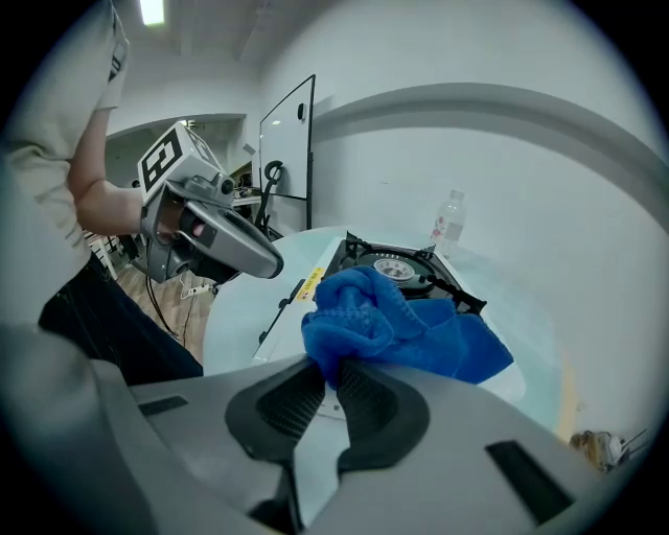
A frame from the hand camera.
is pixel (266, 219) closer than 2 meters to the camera yes
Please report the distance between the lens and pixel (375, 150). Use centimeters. 84.6 centimeters
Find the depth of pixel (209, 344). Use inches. 7.6 inches
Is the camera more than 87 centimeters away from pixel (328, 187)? yes
